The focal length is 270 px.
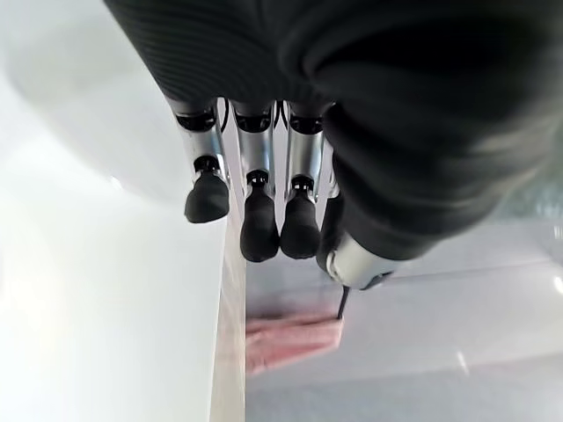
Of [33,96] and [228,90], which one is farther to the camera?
[33,96]

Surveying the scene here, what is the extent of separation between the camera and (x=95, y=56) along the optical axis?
209 millimetres

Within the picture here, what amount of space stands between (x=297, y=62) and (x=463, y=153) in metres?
0.04

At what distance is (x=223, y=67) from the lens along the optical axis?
0.235 feet

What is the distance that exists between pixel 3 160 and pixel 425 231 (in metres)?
0.22

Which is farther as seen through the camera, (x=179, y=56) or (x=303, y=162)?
(x=303, y=162)

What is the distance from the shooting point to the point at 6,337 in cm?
12.0

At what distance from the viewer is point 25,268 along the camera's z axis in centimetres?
14.0

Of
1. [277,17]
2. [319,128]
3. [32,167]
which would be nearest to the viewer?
[277,17]

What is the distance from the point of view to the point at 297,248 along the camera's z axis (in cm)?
12.8

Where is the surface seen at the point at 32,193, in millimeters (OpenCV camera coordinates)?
(-153, -20, 164)

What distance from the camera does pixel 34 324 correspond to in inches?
5.22

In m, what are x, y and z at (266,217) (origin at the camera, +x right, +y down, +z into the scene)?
(-0.010, -0.005, 0.135)

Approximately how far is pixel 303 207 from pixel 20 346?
0.475ft

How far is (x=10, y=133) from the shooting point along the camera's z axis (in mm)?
168

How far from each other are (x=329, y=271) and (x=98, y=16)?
24.2 cm

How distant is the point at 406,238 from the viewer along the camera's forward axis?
0.08 metres

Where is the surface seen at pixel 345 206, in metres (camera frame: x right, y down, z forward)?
(0.017, -0.006, 0.082)

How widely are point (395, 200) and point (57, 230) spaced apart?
0.639 ft

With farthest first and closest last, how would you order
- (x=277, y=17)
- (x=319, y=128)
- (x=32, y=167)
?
(x=32, y=167) → (x=319, y=128) → (x=277, y=17)

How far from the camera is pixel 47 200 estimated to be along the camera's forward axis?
0.565 feet

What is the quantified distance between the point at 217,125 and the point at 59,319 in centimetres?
13.0

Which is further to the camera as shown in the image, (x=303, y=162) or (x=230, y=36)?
(x=303, y=162)
